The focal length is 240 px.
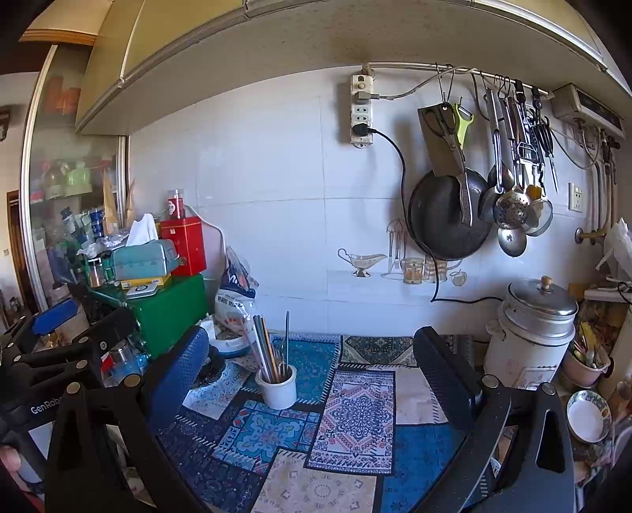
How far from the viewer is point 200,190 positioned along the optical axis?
2.414 ft

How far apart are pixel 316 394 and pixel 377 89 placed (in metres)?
0.805

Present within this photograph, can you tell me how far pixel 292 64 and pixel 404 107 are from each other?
31.4cm

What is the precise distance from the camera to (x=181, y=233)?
0.699 meters

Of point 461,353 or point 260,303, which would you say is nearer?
point 461,353

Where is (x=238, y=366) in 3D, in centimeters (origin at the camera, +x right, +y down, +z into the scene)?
(-21.2, 31.9, 66.8)

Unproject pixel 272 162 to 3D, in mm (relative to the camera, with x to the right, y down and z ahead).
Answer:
(-104, -278, 647)

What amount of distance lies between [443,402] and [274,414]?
0.538 meters

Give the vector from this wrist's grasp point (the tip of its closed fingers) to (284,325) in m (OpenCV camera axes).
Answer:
(-0.080, 0.175, 0.651)

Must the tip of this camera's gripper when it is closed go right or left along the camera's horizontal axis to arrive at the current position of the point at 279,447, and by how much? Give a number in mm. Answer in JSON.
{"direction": "left", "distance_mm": 63}

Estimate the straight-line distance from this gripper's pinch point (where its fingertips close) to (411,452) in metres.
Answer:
0.468

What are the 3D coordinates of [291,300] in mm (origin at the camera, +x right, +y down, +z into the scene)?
(-54, 123, 748)

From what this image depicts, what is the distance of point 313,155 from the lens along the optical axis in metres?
0.611

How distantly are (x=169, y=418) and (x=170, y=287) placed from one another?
2.214 ft

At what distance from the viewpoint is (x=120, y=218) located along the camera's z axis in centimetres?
83.1

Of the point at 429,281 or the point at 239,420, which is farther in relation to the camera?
the point at 429,281

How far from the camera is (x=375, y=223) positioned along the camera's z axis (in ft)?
2.019

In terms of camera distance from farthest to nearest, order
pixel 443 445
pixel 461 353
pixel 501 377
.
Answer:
pixel 461 353 > pixel 501 377 > pixel 443 445

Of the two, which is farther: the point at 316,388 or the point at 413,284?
the point at 413,284

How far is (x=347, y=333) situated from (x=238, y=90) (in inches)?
33.05

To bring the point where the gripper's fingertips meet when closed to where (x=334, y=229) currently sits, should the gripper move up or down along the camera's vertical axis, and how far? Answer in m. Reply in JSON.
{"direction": "up", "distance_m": 0.121}

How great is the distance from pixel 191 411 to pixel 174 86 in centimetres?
87.8

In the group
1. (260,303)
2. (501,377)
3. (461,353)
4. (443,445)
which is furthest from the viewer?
(260,303)

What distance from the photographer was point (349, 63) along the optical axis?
0.486 metres

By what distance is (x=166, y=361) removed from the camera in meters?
0.082

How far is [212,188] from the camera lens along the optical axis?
72.2 centimetres

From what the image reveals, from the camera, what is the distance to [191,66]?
0.398 meters
